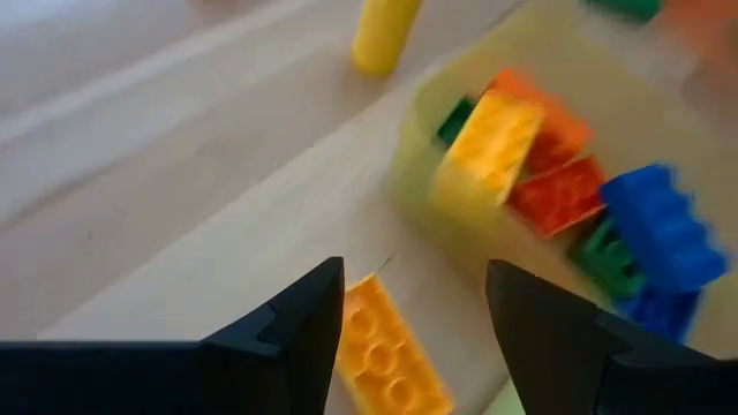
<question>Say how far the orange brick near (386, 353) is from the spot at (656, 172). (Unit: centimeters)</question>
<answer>17.2 cm</answer>
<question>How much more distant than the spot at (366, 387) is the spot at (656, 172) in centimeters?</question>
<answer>5.0 cm</answer>
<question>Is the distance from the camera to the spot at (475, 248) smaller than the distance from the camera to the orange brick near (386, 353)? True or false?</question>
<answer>false</answer>
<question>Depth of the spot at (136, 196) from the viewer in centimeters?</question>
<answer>17.2 cm</answer>
